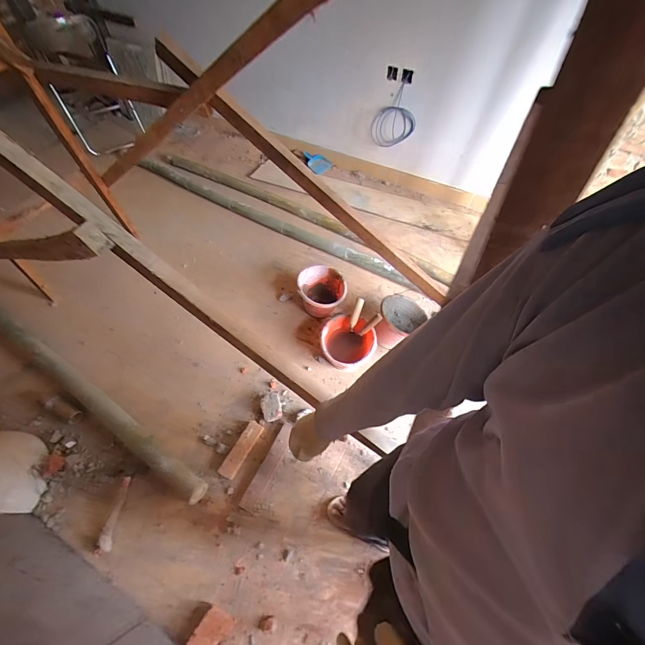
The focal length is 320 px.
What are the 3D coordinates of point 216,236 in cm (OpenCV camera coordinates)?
(-61.9, -50.1, 187.9)

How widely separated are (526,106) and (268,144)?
5.079 ft

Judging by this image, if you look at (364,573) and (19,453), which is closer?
(364,573)

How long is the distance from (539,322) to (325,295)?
1.416 m

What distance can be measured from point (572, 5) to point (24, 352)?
8.826 ft

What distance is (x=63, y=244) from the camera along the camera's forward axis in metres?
0.902

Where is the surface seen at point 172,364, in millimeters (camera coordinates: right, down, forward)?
(-672, 190, 1446)

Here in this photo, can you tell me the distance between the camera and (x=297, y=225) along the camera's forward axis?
1899mm

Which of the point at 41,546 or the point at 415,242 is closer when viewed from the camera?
the point at 41,546

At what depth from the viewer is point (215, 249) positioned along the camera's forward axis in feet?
6.055

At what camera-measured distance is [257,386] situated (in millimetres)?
1398

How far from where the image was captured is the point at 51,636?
0.750 m

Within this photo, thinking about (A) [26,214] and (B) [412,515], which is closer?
(B) [412,515]

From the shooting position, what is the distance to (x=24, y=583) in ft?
2.707

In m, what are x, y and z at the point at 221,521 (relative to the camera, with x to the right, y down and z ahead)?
(-0.353, 0.695, 1.127)

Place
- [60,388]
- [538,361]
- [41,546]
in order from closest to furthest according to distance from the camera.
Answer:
[538,361], [41,546], [60,388]

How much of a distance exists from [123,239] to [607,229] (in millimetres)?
728

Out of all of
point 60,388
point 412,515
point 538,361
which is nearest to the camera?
point 538,361

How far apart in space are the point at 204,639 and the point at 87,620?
319mm

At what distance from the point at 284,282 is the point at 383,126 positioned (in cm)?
111.8

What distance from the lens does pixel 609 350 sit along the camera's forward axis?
0.519 feet

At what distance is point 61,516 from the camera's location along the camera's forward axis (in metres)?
1.121

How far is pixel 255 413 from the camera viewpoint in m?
1.331
